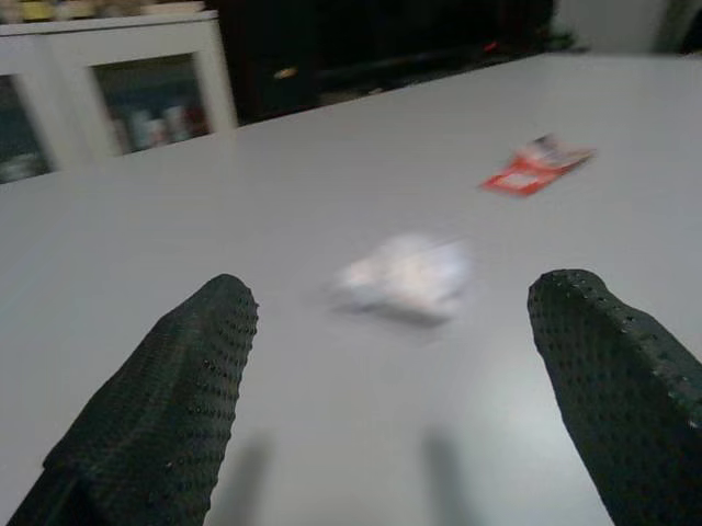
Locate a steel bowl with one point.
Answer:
There isn't a steel bowl in this view.
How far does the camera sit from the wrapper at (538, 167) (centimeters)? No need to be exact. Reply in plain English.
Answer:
About 44 centimeters from the camera.
